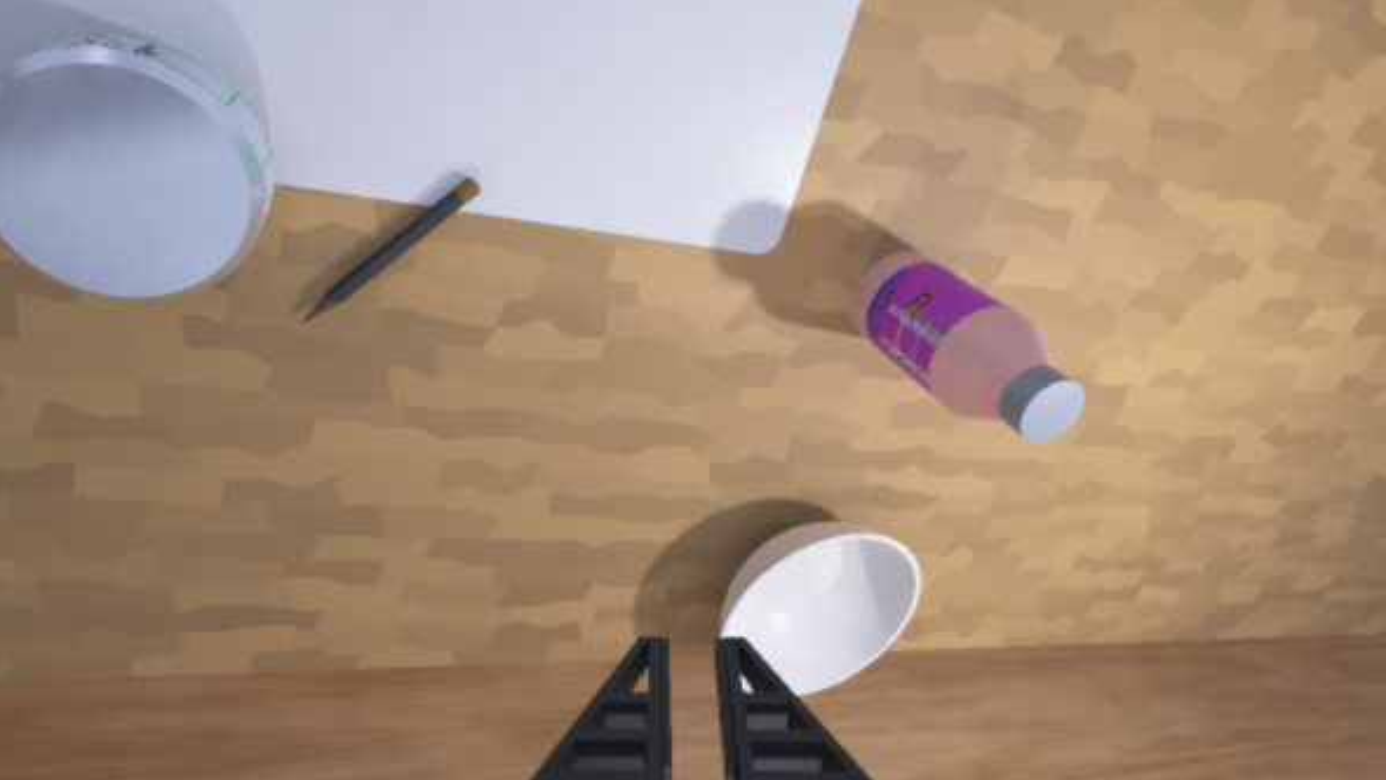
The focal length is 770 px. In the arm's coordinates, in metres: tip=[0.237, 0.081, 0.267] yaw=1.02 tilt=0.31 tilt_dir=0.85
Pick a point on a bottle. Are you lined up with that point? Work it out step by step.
Bottle: pixel (964, 346)
Where the gripper would land: (506, 219)
Gap right in the picture ≈ 0.177 m
Gap up in the picture ≈ -0.052 m
Picture right, in the arm's axes = (cos(yaw), sin(yaw)) = (cos(1.02), sin(1.02)) = (0.523, 0.852)
Picture up, in the arm's axes = (-sin(yaw), cos(yaw)) = (-0.852, 0.523)
Move = gap right * picture right + gap up * picture up = 0.177 * (0.523, 0.852) + (-0.052) * (-0.852, 0.523) = (0.137, 0.124) m
New position = tip + move = (0.237, 0.081) + (0.137, 0.124) = (0.374, 0.205) m
Length of the move = sqrt(0.137^2 + 0.124^2) = 0.185 m
Lined up (within 0.02 m)? 0.185 >= 0.02, so no
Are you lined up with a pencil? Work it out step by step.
Pencil: pixel (398, 245)
Where the gripper would land: (506, 219)
Gap right in the picture ≈ -0.046 m
Gap up in the picture ≈ -0.002 m
Picture right, in the arm's axes = (cos(yaw), sin(yaw)) = (cos(1.02), sin(1.02)) = (0.523, 0.852)
Picture up, in the arm's axes = (-sin(yaw), cos(yaw)) = (-0.852, 0.523)
Move = gap right * picture right + gap up * picture up = -0.046 * (0.523, 0.852) + (-0.002) * (-0.852, 0.523) = (-0.022, -0.040) m
New position = tip + move = (0.237, 0.081) + (-0.022, -0.040) = (0.215, 0.041) m
Length of the move = sqrt((-0.022)^2 + (-0.040)^2) = 0.046 m
Lined up (within 0.02 m)? 0.046 >= 0.02, so no
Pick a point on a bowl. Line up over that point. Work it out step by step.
Bowl: pixel (823, 602)
Where the gripper would land: (506, 219)
Gap right in the picture ≈ 0.173 m
Gap up in the picture ≈ -0.278 m
Picture right, in the arm's axes = (cos(yaw), sin(yaw)) = (cos(1.02), sin(1.02)) = (0.523, 0.852)
Picture up, in the arm's axes = (-sin(yaw), cos(yaw)) = (-0.852, 0.523)
Move = gap right * picture right + gap up * picture up = 0.173 * (0.523, 0.852) + (-0.278) * (-0.852, 0.523) = (0.327, 0.002) m
New position = tip + move = (0.237, 0.081) + (0.327, 0.002) = (0.564, 0.083) m
Length of the move = sqrt(0.327^2 + 0.002^2) = 0.327 m
Lined up before the move (within 0.02 m)? 0.327 >= 0.02, so no
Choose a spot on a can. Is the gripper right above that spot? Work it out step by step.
Can: pixel (118, 167)
Where the gripper would land: (506, 219)
Gap right in the picture ≈ -0.124 m
Gap up in the picture ≈ 0.046 m
Picture right, in the arm's axes = (cos(yaw), sin(yaw)) = (cos(1.02), sin(1.02)) = (0.523, 0.852)
Picture up, in the arm's axes = (-sin(yaw), cos(yaw)) = (-0.852, 0.523)
Move = gap right * picture right + gap up * picture up = -0.124 * (0.523, 0.852) + 0.046 * (-0.852, 0.523) = (-0.104, -0.082) m
New position = tip + move = (0.237, 0.081) + (-0.104, -0.082) = (0.133, -0.001) m
Length of the move = sqrt((-0.104)^2 + (-0.082)^2) = 0.132 m
Lined up (within 0.02 m)? 0.132 >= 0.02, so no
